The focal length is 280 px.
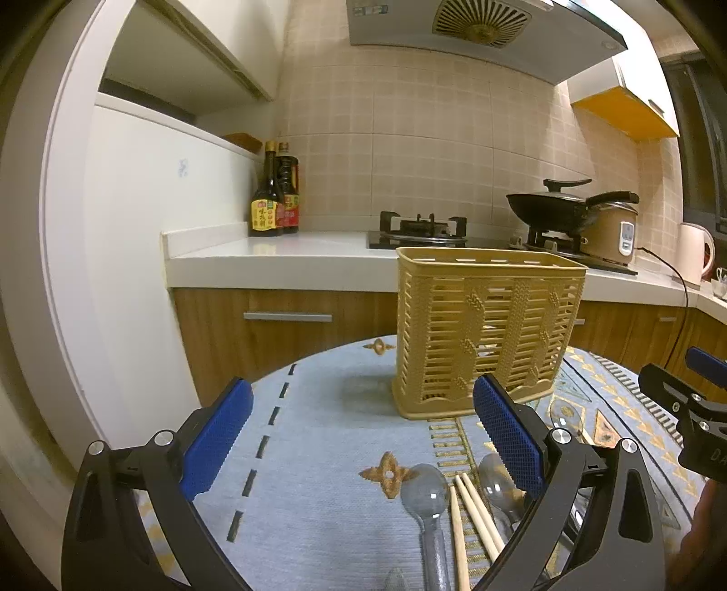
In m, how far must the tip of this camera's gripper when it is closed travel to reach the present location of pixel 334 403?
0.152

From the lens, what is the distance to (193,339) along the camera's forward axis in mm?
448

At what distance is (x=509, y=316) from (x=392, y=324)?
230mm

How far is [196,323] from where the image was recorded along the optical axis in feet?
1.429

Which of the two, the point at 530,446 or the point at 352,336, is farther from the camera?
the point at 352,336

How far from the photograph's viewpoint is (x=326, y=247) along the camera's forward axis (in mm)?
469

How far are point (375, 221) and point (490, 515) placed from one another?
0.918 metres

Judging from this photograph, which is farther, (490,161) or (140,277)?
(490,161)

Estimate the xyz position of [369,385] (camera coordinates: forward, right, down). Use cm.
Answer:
(29.5, 0.7, 9.1)

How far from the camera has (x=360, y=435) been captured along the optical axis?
0.734ft

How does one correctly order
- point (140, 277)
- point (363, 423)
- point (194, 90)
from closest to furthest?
point (363, 423), point (140, 277), point (194, 90)

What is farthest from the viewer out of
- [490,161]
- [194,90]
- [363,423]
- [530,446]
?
[490,161]

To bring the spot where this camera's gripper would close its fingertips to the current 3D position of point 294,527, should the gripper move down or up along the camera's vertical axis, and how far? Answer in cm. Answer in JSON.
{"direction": "down", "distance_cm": 11.3}

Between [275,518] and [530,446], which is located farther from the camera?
[275,518]

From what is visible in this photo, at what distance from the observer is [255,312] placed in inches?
16.61

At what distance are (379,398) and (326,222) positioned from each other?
78.3 centimetres

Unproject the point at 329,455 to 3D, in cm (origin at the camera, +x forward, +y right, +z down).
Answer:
(20.2, -2.7, 12.4)

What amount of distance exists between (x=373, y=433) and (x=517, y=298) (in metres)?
0.168

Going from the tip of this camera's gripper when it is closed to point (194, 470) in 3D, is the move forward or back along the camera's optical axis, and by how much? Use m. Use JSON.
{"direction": "back", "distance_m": 0.073}

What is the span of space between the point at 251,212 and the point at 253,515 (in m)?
0.788

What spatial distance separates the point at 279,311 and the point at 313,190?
0.636 m

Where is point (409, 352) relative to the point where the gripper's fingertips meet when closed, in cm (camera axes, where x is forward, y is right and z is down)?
(9.4, 3.8, 0.7)

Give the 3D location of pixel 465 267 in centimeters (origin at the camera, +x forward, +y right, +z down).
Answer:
(19.3, 7.4, -2.5)

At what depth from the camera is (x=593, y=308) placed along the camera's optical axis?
1.370ft

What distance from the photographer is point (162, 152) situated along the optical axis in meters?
0.332

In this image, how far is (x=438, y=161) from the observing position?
0.880m

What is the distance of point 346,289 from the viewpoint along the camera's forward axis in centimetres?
40.1
